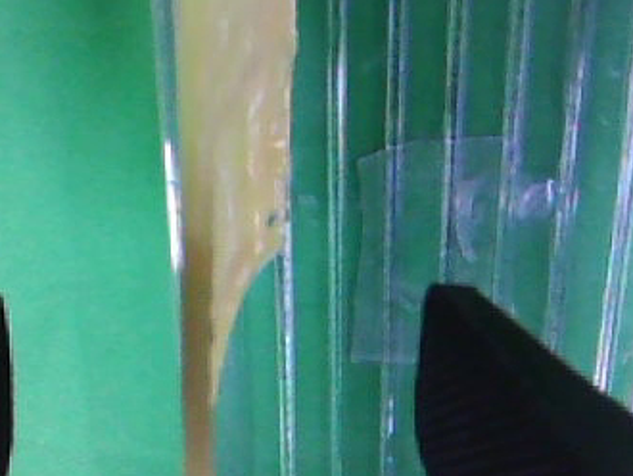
Compare the depth of pixel (x=150, y=334) and pixel (x=117, y=56). Which is farther?
Answer:
pixel (x=150, y=334)
How far away from the viewer does pixel (x=376, y=206) sit? In centimetres, please. Leave out the unit.
Answer:
19.4
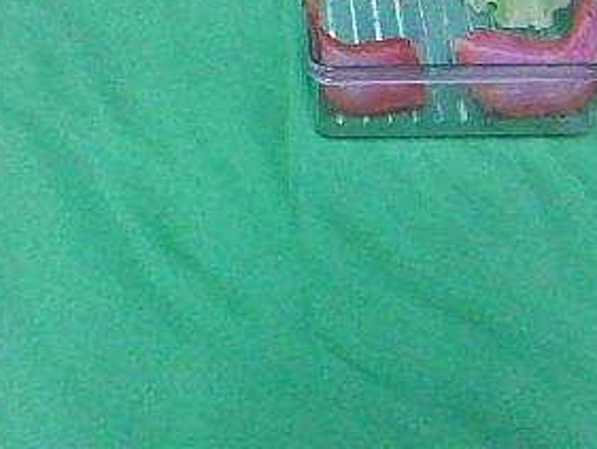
How far away from the viewer does pixel (x=275, y=79) sit? In centimetres, please. Leave out the unit.
Answer:
47.8
